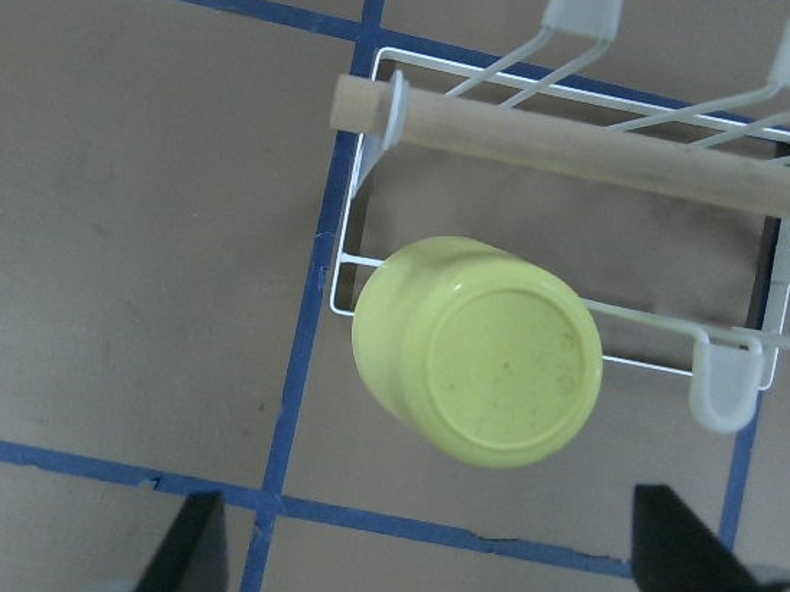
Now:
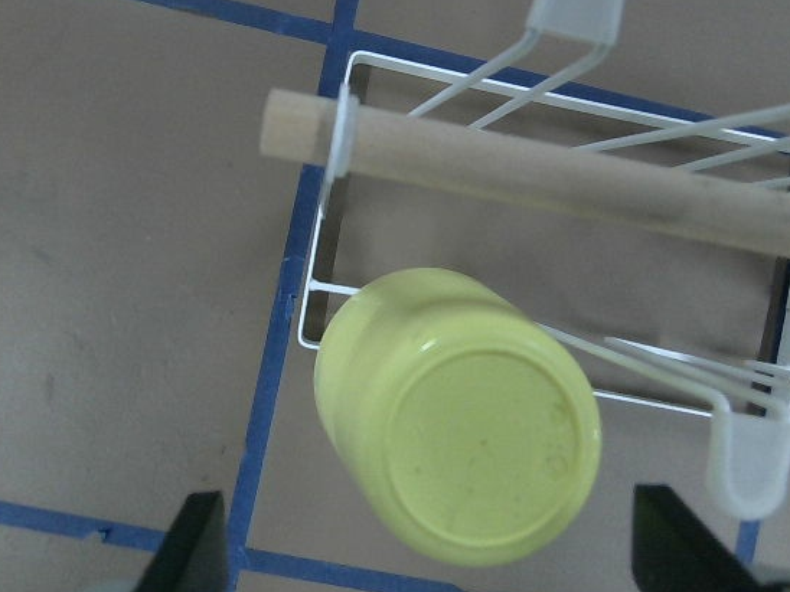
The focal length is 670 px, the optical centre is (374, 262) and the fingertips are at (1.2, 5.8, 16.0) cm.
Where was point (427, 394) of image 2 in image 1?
[460, 325]
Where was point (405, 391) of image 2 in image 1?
[442, 323]
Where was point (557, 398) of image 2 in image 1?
[566, 329]
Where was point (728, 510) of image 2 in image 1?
[707, 424]
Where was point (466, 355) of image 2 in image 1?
[492, 293]
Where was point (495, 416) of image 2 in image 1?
[515, 343]
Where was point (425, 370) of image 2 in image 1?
[459, 306]
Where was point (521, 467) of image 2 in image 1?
[536, 385]
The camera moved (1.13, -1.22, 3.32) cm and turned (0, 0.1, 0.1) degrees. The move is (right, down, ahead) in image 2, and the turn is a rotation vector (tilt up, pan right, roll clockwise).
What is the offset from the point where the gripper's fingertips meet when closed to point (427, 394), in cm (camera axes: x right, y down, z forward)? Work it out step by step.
In image 1: (460, 325)
Lens distortion: small
Corrected for the turn = (460, 325) rotated by (0, -0.1, -0.1) degrees = (459, 325)
Parallax in y = 325 − 394 = -69 px
Pixels from centre = 325 − 262 = 63 px
Depth = (focal length × move down − pixels from centre × move ahead) ÷ parallax = (670 × (-1.22) − 63 × 3.32) ÷ (-69) = (-817.4 − 209.16) ÷ (-69) = -1026.56 ÷ (-69) = 14.9 cm
Right of the camera = (x − centre x) × depth ÷ focal length = (427 − 374) × 14.9 ÷ 670 = 1.2 cm
Down from the camera = (y − centre y) × depth ÷ focal length = (394 − 262) × 14.9 ÷ 670 = 2.9 cm
From the fingertips = (right, down, depth) − fingertips = (1.2, 2.9, 14.9) − (1.2, 5.8, 16.0) = (0.0, -2.9, -1.1) cm
Between the fingers? no
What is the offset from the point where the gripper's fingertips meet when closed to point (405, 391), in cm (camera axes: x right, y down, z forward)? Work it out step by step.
In image 1: (442, 323)
Lens distortion: small
Corrected for the turn = (442, 323) rotated by (0, -0.1, -0.1) degrees = (441, 323)
Parallax in y = 323 − 391 = -68 px
Pixels from centre = 323 − 262 = 61 px
Depth = (focal length × move down − pixels from centre × move ahead) ÷ parallax = (670 × (-1.22) − 61 × 3.32) ÷ (-68) = (-817.4 − 202.52) ÷ (-68) = -1019.92 ÷ (-68) = 15.0 cm
Right of the camera = (x − centre x) × depth ÷ focal length = (405 − 374) × 15.0 ÷ 670 = 0.7 cm
Down from the camera = (y − centre y) × depth ÷ focal length = (391 − 262) × 15.0 ÷ 670 = 2.9 cm
From the fingertips = (right, down, depth) − fingertips = (0.7, 2.9, 15.0) − (1.2, 5.8, 16.0) = (-0.5, -2.9, -1.0) cm
Between the fingers? no
